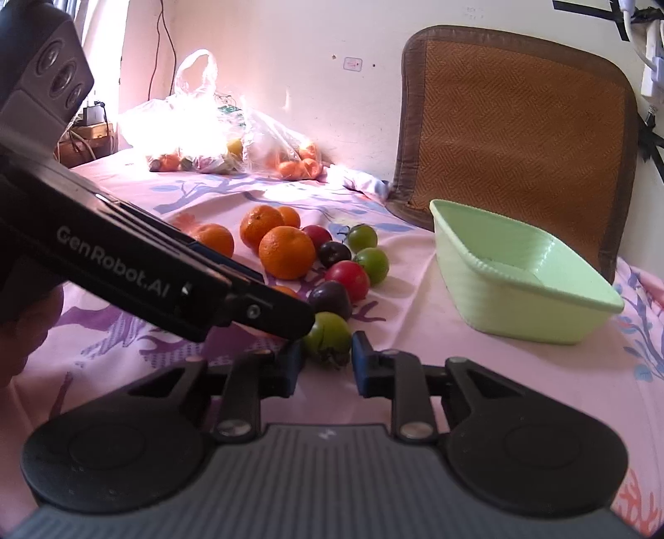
the basket at (518, 290) camera distance = 0.161 metres
depth to the surface at (103, 161) = 0.473 metres
the surface at (112, 259) z-depth = 0.063 metres
measured depth of the surface at (535, 378) = 0.159 metres
the surface at (206, 469) z distance from camera = 0.042 metres
the surface at (109, 334) camera depth = 0.150 metres
the surface at (522, 116) distance from lens = 0.330 metres
